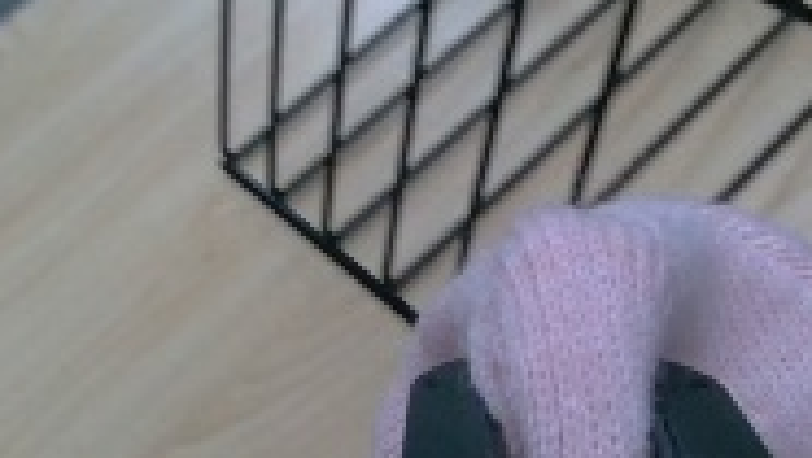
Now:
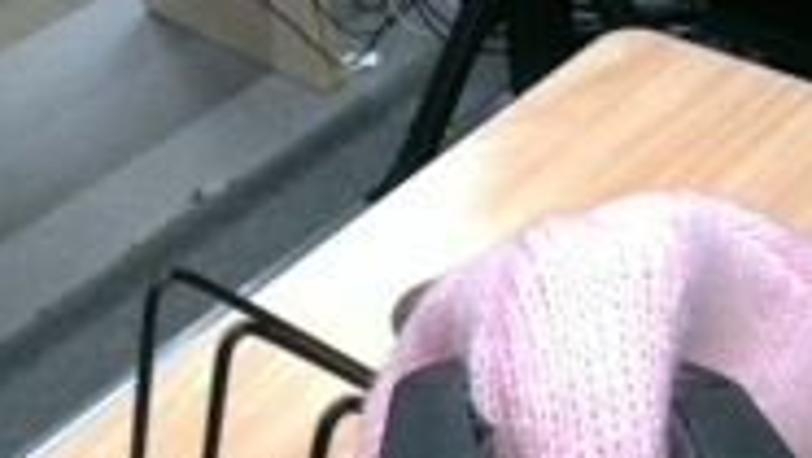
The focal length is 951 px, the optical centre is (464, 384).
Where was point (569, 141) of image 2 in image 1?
out of view
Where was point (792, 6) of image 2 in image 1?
out of view
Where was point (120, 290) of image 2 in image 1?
out of view
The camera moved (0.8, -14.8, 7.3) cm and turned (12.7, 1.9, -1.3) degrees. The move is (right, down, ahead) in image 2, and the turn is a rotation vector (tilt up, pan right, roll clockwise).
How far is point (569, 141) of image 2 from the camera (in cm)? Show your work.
Same point in image 1: out of view, so can't triangulate
Depth ≈ 50.8 cm
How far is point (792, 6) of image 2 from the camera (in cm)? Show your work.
Same point in image 1: out of view, so can't triangulate
Depth ≈ 139.9 cm
